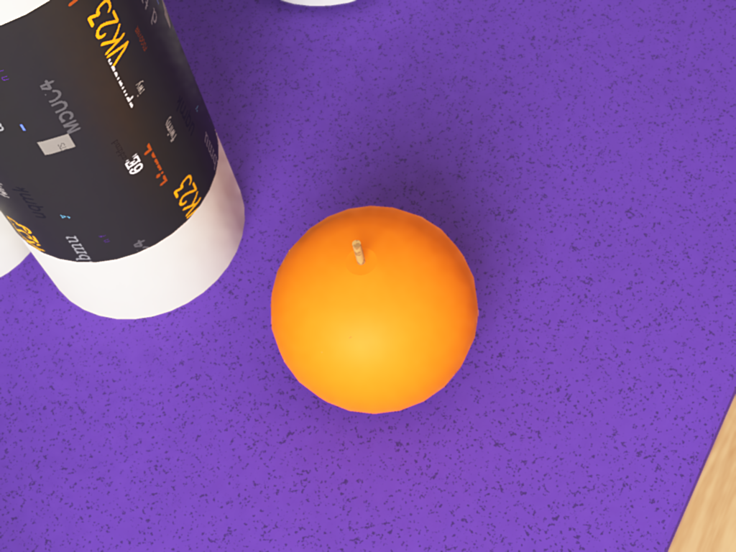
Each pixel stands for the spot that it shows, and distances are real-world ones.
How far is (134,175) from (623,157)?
177 mm

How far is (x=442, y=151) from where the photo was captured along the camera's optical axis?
1.431 feet

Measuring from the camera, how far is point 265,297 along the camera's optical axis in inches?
16.35

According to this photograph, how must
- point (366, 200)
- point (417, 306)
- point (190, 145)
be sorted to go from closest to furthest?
point (417, 306)
point (190, 145)
point (366, 200)

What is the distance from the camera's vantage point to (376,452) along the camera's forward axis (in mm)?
381

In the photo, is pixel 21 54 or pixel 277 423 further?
pixel 277 423

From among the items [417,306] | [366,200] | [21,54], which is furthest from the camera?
[366,200]

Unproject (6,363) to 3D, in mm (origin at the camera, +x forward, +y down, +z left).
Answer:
(416, 31, 127)

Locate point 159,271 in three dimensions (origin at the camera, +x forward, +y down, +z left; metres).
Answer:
(0.396, -0.002, 0.070)

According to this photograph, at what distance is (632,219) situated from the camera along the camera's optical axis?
41.1 centimetres

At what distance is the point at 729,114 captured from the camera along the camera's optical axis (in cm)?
42.7

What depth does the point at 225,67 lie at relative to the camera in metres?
0.470

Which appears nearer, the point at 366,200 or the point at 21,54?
the point at 21,54

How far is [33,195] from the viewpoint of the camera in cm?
35.1

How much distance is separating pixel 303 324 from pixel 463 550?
0.086m

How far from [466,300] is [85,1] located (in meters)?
0.139

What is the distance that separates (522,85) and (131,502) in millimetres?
208

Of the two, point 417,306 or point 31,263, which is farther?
point 31,263

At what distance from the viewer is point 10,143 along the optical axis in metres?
0.327

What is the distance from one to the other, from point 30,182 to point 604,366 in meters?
0.189

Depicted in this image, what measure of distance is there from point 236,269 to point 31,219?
8.2 centimetres

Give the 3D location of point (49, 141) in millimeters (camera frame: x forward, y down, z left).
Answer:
(328, -37, 88)

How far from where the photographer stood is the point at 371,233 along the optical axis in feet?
1.157
